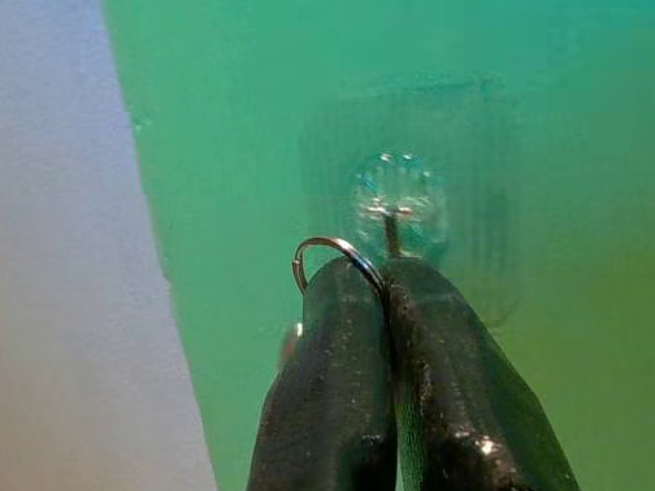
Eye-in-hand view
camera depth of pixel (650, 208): 9.6 centimetres.
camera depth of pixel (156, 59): 15.7 centimetres.
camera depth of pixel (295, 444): 5.8 centimetres.
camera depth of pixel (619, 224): 10.0 centimetres.
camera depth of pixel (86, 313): 23.9 centimetres.
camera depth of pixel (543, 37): 9.5 centimetres.
